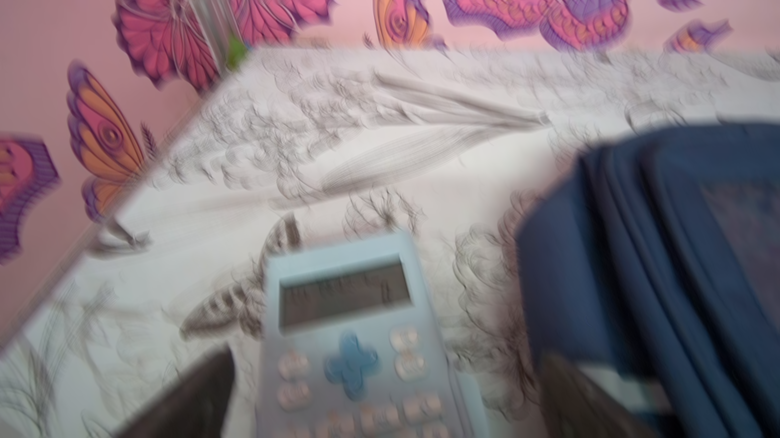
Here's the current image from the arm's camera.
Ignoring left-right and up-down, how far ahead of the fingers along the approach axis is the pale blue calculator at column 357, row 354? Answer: Depth-wise, along the approach, the pale blue calculator at column 357, row 354 lies in front of the fingers by 0.027 meters.
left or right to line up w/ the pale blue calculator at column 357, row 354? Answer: Horizontally, the pale blue calculator at column 357, row 354 is offset from the gripper to the left.
